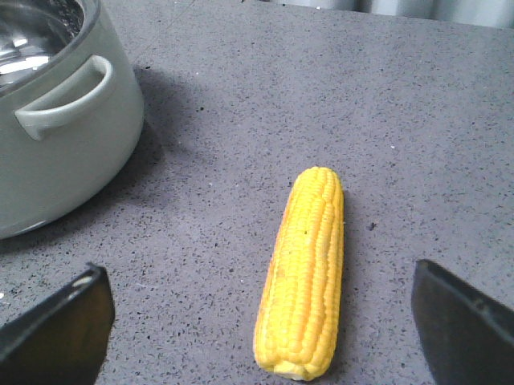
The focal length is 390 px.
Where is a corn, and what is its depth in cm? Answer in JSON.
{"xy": [309, 265], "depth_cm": 25.1}
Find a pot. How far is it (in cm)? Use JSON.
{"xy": [56, 151], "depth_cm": 28.4}
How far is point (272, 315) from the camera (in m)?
0.235
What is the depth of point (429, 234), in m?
0.316
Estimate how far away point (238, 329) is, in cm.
27.5
